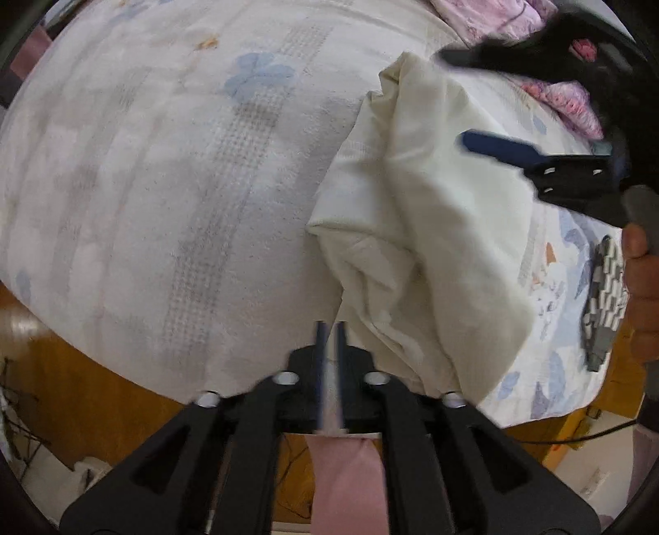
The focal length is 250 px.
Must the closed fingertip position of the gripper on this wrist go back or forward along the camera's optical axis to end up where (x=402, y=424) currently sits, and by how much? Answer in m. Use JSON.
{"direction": "back", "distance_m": 0.075}

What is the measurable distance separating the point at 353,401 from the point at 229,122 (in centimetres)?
26.4

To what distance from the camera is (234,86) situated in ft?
0.705

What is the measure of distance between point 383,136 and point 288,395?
0.218 metres

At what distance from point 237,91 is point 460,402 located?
1.033 feet

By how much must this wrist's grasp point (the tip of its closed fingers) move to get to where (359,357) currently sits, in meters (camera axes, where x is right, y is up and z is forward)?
(0.012, -0.001, -0.037)

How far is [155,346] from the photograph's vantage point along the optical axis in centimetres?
20.5

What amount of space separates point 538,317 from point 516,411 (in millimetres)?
159

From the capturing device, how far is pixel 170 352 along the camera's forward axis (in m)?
0.207

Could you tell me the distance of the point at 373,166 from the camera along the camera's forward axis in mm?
204

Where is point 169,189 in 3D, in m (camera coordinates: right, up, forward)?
(-0.160, 0.076, 0.207)

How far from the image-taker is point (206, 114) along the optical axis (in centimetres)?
21.1

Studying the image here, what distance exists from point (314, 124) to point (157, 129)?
17.7 cm

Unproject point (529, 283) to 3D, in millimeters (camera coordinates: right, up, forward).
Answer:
(289, -27, 282)

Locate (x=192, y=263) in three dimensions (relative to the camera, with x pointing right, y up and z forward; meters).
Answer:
(-0.127, 0.002, 0.210)

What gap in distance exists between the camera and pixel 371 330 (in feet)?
0.639

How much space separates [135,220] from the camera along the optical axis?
0.199 m

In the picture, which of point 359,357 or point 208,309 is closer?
point 359,357

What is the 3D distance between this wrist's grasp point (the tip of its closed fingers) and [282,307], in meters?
0.099

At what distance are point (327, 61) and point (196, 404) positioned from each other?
1.076ft

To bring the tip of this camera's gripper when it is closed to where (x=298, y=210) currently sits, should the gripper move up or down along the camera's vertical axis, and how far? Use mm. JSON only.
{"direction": "up", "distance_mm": 84}

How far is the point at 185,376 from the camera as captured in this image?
20.8 cm

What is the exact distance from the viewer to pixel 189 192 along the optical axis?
0.691 ft

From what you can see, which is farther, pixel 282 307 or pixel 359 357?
pixel 282 307

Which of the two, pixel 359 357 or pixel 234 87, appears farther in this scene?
pixel 234 87
